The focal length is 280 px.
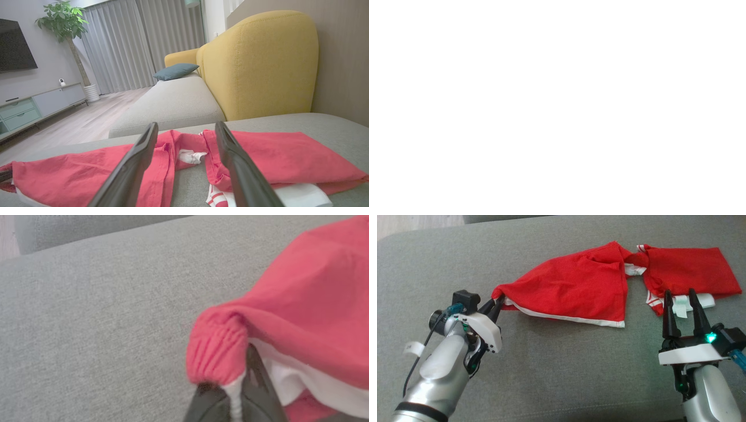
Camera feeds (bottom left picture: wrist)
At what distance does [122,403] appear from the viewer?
0.561 ft

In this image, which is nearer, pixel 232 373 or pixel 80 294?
pixel 232 373

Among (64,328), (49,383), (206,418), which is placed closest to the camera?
(206,418)

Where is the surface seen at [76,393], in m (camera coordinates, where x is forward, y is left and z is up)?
(0.180, 0.064, -0.045)

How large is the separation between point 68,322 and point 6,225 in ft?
3.536

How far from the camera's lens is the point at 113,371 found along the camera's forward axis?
187mm

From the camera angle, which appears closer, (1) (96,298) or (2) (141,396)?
(2) (141,396)

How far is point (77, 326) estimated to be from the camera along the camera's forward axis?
0.218 metres

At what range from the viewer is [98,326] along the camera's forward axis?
21.5cm

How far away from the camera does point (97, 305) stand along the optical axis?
0.757 ft

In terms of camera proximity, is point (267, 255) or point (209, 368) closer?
point (209, 368)

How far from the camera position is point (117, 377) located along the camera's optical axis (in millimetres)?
183

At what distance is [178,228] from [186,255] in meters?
0.066

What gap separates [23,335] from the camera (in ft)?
0.718

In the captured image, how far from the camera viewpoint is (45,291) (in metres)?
0.253

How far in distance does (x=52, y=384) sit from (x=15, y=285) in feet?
0.410

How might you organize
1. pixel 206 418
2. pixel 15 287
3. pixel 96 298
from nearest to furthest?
1. pixel 206 418
2. pixel 96 298
3. pixel 15 287

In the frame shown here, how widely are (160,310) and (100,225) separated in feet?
0.950

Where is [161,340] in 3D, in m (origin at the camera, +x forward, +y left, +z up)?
(0.199, 0.015, -0.015)

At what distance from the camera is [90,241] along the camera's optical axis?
1.049ft

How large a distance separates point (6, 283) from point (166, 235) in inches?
6.03

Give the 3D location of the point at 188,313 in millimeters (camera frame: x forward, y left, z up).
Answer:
(213, -3, 4)

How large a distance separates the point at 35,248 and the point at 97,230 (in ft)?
0.326
